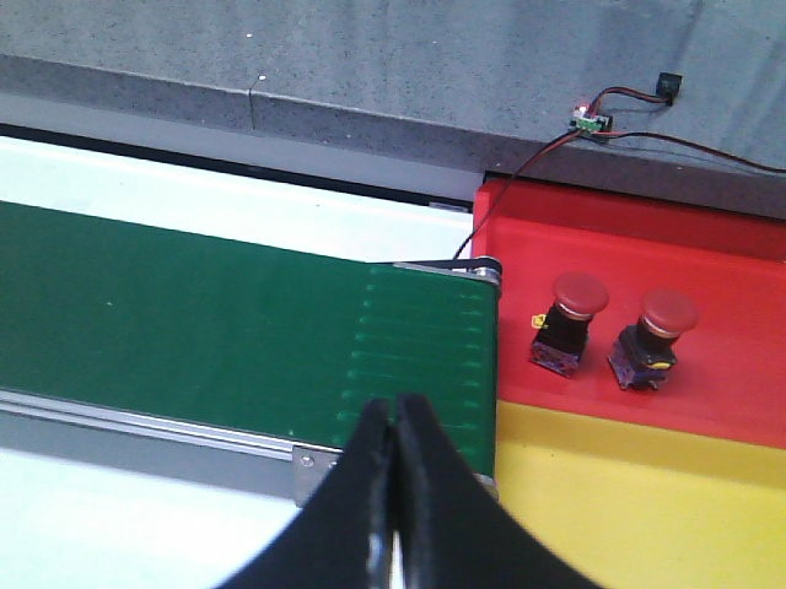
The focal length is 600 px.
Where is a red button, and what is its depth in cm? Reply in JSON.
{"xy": [580, 291], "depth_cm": 41.7}
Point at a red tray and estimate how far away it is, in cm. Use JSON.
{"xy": [725, 392], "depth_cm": 46.3}
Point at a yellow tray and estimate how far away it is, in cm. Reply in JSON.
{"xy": [642, 506], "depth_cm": 39.1}
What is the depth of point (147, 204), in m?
0.564
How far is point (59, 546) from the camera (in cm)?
34.8
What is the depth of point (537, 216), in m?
0.583
